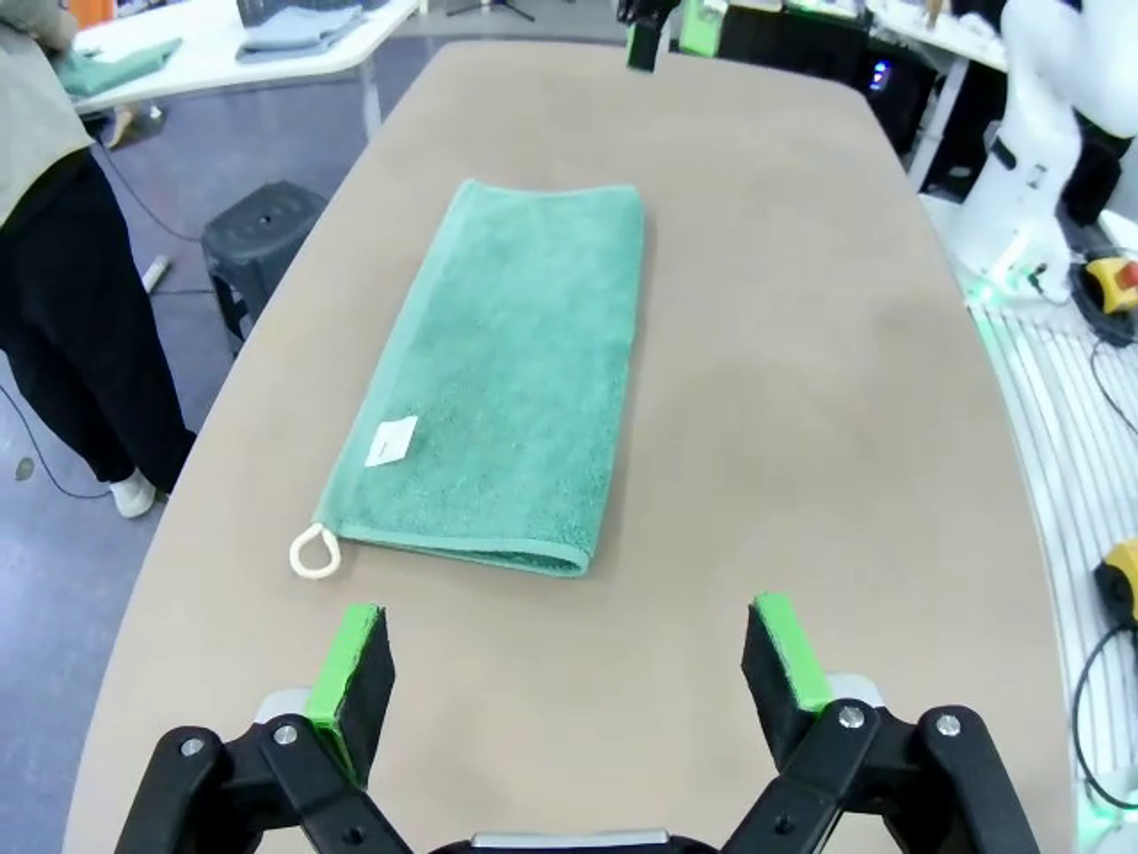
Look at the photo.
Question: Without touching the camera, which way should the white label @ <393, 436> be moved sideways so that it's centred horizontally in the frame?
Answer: right

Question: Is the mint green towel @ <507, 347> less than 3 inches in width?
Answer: no

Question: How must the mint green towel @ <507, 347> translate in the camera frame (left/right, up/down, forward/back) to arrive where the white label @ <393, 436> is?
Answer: left by 2.7 inches / down by 2.4 inches / back by 1.7 inches

